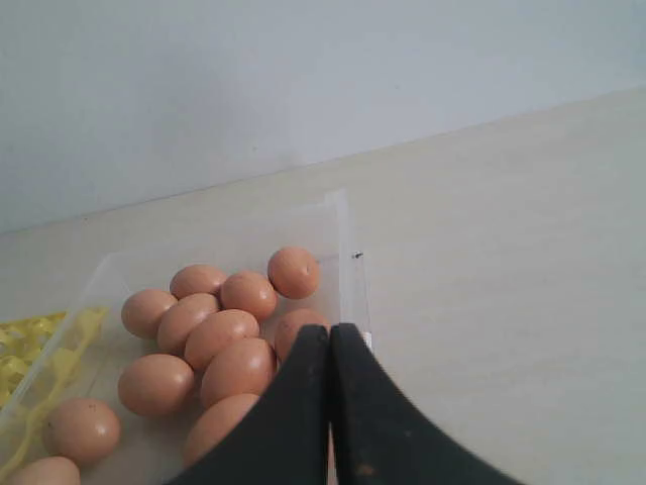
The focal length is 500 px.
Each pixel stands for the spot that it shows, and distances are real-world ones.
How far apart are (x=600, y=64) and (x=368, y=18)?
0.316 meters

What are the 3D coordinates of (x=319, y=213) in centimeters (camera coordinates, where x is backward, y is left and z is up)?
(-46.3, 0.2, 0.8)

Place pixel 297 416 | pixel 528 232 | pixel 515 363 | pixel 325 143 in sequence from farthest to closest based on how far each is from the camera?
pixel 325 143, pixel 528 232, pixel 515 363, pixel 297 416

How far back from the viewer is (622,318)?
354 millimetres

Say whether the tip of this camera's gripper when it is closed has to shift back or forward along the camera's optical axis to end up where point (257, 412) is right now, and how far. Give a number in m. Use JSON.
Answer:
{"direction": "back", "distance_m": 0.040}

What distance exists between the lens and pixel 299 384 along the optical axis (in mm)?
88

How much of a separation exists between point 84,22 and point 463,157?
1.623 ft

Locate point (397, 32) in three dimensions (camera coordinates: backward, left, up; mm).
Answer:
(-630, -95, 239)

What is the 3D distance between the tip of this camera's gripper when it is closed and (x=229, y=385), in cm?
22.2

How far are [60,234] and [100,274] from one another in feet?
0.945

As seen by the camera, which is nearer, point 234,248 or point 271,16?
point 234,248

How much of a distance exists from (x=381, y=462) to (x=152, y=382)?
314mm

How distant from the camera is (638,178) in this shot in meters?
0.502

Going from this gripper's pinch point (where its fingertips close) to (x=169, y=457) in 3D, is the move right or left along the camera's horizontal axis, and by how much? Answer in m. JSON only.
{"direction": "left", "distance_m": 0.105}

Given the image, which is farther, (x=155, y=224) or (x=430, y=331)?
(x=155, y=224)

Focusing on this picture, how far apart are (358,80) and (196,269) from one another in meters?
0.350

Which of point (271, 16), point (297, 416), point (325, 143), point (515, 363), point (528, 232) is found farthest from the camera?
point (325, 143)

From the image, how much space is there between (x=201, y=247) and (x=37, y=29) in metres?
0.369

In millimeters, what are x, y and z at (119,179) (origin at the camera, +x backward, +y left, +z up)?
(-725, 293, 63)

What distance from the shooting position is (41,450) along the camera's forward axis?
347 mm

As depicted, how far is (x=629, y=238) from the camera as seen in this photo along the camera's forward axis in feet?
1.396

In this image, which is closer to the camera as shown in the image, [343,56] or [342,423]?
[342,423]

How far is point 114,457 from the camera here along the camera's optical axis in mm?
351

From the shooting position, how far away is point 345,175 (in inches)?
26.17

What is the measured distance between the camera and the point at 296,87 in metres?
0.660

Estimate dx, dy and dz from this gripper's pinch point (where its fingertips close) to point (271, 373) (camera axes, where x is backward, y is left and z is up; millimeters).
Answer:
(-218, 36, -68)

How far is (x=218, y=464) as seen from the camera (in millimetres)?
66
